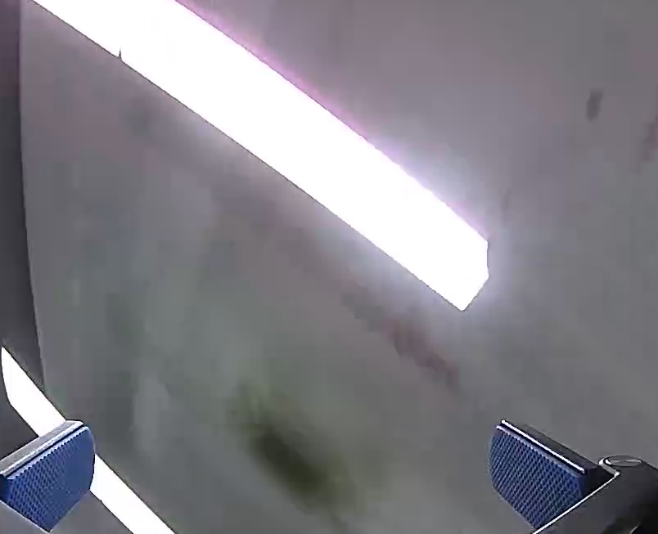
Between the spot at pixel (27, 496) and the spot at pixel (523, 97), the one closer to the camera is the spot at pixel (27, 496).
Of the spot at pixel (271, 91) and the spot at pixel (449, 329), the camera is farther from the spot at pixel (449, 329).
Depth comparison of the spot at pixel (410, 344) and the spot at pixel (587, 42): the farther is the spot at pixel (410, 344).
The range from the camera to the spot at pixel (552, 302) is 1.88 m.
